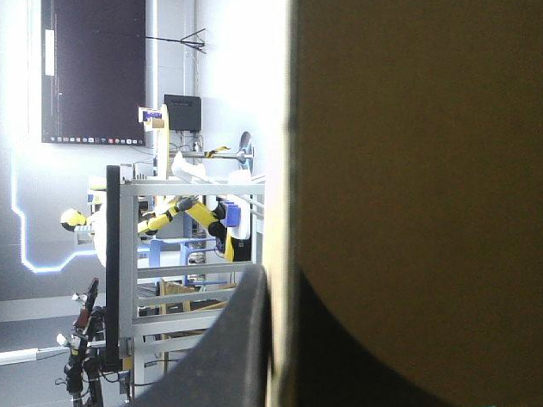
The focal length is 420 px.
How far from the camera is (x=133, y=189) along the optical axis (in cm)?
174.9

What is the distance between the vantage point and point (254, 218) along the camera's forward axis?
270.8 cm

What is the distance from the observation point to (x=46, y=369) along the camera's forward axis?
199.86 inches

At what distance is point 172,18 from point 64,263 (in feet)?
12.68

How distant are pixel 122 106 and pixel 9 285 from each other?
9.340 ft

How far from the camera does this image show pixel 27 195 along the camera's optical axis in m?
5.77

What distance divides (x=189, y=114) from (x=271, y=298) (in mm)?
6443

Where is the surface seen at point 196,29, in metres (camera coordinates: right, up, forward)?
(-1.121, 2.609, 6.281)

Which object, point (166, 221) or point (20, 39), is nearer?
point (166, 221)

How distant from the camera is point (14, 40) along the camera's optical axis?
5624 mm

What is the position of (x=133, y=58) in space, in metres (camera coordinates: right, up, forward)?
(-1.997, 2.115, 6.105)

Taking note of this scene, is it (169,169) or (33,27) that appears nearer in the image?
(169,169)

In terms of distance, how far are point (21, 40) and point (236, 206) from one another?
16.034 feet

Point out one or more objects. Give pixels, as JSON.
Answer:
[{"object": "sheet", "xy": [410, 169]}]

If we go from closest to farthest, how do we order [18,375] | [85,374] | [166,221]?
[85,374] → [166,221] → [18,375]

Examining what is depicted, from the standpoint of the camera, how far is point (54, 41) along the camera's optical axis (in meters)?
5.74

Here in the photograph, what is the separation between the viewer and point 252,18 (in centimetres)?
396.1

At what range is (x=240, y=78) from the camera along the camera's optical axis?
4.36 m
